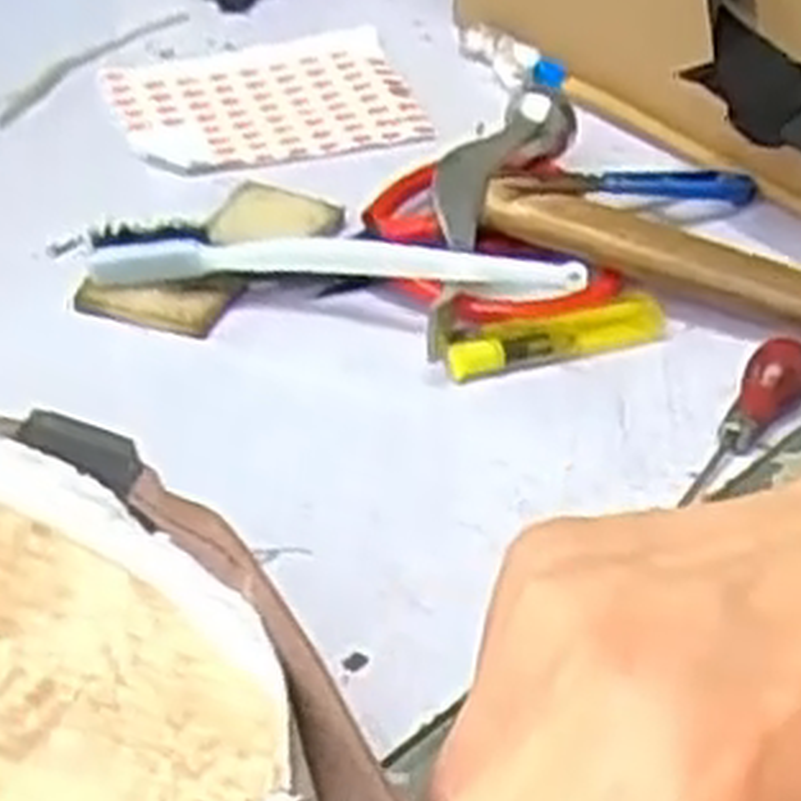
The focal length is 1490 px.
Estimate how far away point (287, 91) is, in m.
0.604
